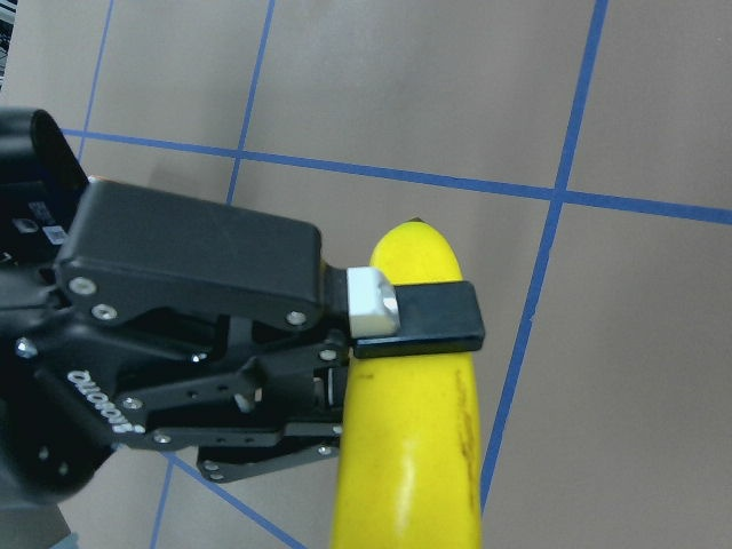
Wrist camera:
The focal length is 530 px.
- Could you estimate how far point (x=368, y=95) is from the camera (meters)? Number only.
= 0.552
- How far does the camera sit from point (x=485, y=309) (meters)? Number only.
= 0.459
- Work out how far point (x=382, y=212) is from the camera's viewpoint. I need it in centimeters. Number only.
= 52.9
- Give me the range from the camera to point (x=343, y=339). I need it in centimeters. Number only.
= 14.5
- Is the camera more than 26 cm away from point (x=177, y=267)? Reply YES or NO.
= NO.
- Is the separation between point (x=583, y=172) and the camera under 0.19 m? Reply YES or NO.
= NO.
